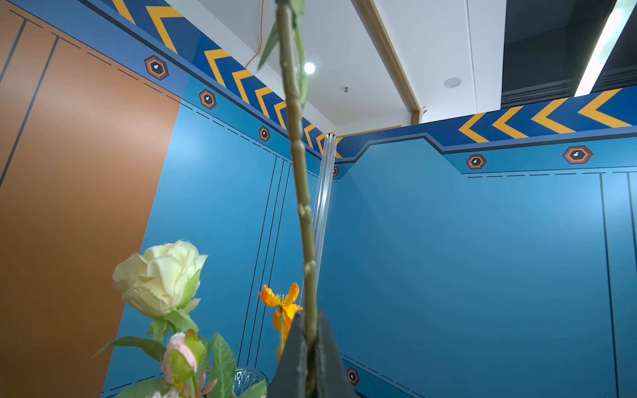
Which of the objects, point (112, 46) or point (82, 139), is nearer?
point (82, 139)

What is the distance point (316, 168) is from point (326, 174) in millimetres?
50

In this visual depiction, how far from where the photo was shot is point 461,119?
709 millimetres

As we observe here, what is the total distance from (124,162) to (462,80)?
8.384 feet

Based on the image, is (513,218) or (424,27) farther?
(424,27)

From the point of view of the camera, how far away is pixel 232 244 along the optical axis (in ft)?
2.153

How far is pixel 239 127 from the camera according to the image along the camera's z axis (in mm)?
664

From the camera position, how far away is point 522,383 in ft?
1.666

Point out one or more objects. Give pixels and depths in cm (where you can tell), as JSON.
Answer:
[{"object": "orange poppy", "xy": [280, 302]}, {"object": "cream rose", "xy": [162, 279], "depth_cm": 18.5}, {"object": "stem", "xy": [303, 206], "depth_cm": 7.3}]

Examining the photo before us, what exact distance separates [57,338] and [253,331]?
45.6cm

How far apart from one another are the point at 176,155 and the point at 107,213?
0.572ft

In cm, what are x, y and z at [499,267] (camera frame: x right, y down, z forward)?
(49.0, 17.5, 57.5)

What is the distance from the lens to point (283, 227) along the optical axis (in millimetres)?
819

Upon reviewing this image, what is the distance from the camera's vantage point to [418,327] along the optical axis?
0.656 meters

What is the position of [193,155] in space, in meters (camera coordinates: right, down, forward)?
(-0.295, -0.094, 0.565)

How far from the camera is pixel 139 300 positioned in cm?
18.8

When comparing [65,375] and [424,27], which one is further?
[424,27]

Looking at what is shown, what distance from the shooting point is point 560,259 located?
0.514 m
